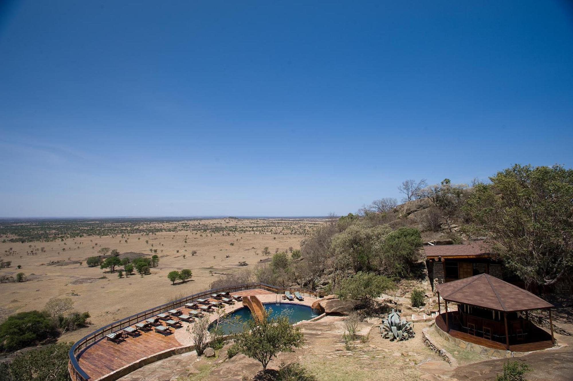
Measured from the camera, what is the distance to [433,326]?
16609 millimetres

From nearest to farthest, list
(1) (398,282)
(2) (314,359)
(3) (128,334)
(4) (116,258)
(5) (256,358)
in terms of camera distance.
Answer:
(5) (256,358), (2) (314,359), (3) (128,334), (1) (398,282), (4) (116,258)

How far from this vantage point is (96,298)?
121 ft

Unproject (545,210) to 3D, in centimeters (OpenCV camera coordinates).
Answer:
(1649, 127, 1708)

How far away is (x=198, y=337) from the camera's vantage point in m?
17.7

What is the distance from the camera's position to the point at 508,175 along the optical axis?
64.5 feet

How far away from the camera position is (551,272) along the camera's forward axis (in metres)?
17.2

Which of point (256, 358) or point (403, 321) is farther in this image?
point (403, 321)

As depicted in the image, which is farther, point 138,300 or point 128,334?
point 138,300

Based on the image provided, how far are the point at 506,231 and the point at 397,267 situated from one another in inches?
453

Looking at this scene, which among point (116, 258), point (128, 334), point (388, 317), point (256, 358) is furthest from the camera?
point (116, 258)

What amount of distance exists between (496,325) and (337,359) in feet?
27.4

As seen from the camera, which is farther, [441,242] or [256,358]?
[441,242]

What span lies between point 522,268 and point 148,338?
26.2 metres

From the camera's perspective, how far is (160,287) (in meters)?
41.2

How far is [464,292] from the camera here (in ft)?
48.5

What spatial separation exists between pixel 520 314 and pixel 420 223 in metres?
24.5

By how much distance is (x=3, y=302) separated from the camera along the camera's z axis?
3472cm

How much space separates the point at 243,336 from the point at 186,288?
102 ft

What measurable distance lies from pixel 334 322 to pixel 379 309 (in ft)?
13.2

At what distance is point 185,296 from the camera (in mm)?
35938

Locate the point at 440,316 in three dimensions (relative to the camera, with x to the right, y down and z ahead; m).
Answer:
(9.97, 8.16, 17.39)

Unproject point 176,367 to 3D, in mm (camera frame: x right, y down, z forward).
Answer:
(-6410, 10337, 15633)
